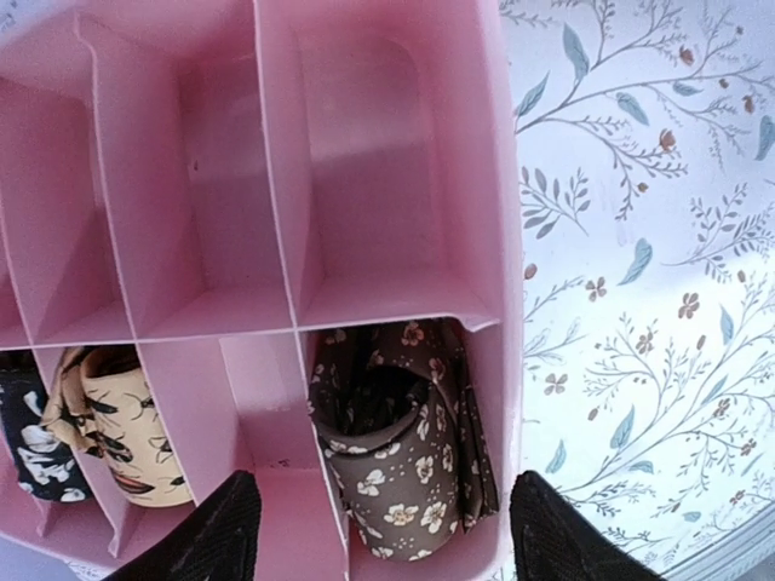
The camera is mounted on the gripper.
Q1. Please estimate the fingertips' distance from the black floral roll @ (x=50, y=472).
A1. It measures 16.4 centimeters.

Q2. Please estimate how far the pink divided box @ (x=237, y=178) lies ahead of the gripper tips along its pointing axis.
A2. Around 11.7 centimeters to go.

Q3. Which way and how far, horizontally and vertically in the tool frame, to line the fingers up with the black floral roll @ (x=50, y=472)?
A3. The gripper should go 15.5 centimeters left and 5.0 centimeters down.

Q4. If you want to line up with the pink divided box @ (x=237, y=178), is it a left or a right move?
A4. Left, judging by the image.

